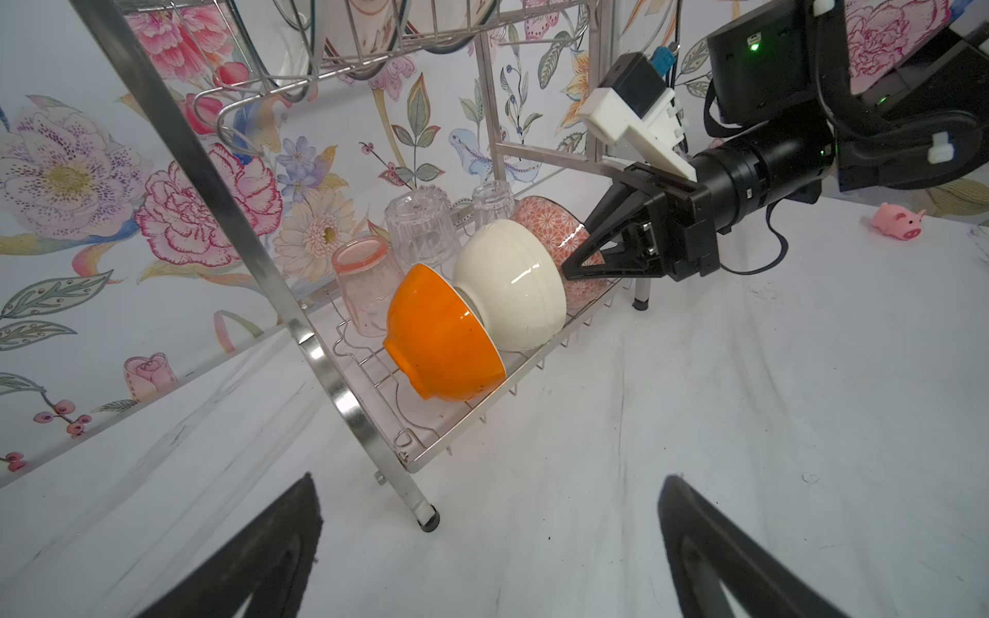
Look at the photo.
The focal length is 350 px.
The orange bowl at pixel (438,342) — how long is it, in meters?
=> 0.095 m.
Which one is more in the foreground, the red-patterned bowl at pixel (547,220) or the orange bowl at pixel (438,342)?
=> The orange bowl.
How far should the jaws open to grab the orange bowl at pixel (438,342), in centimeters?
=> 6.5 cm.
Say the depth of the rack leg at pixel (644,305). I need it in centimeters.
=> 40.5 cm.
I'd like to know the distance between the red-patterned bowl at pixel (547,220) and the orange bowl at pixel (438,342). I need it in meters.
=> 0.137 m.
